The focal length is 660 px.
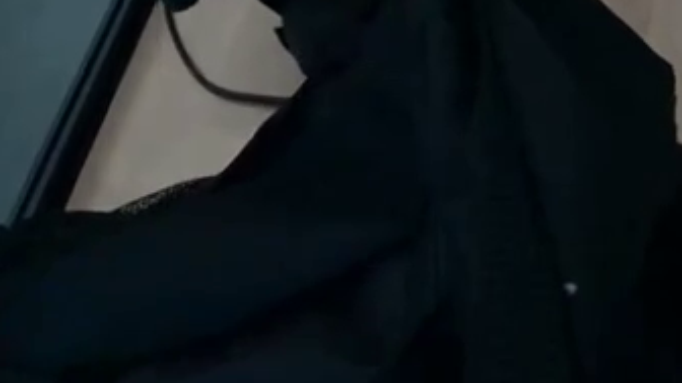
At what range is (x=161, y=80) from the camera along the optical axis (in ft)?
1.525

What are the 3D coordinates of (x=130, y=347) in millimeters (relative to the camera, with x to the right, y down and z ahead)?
(-87, 66, 289)

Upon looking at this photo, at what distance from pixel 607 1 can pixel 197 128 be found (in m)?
0.261

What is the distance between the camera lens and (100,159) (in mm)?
455

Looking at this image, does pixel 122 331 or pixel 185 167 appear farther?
pixel 185 167

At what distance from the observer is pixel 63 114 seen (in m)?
0.462

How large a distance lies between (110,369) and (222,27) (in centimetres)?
25.5

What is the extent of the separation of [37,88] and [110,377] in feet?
6.619

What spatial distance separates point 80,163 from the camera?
1.493ft

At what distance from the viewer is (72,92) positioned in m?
0.469

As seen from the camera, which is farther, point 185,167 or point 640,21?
point 185,167

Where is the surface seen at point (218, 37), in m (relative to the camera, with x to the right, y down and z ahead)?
(-0.082, -0.105, 0.461)

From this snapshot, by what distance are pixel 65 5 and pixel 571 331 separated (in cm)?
242.7

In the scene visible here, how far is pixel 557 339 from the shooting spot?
0.075 meters

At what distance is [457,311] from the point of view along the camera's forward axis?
0.281 ft

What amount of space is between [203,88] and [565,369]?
40.3 centimetres

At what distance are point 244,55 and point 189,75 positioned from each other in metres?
0.042

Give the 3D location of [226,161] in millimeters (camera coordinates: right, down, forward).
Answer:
(-68, -19, 412)

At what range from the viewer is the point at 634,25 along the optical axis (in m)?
0.338

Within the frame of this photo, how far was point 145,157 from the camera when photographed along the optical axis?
440 millimetres
